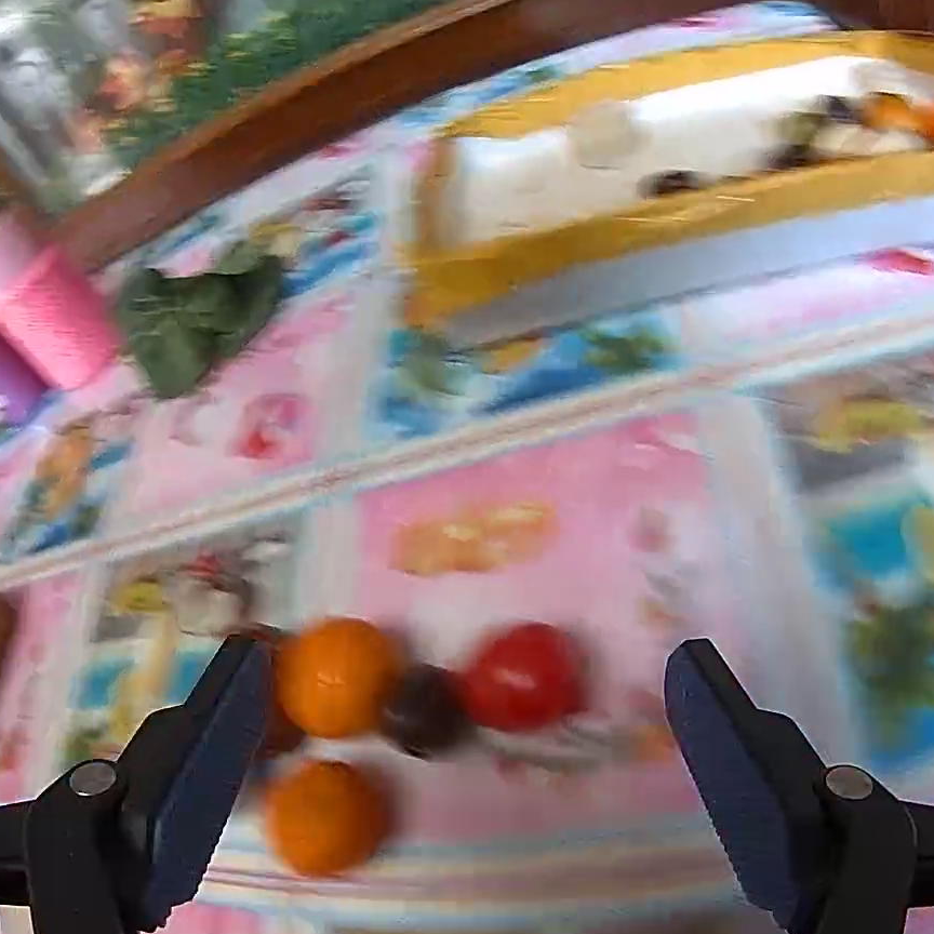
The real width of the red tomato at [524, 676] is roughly 3 cm.
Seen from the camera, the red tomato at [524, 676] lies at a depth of 15 cm.
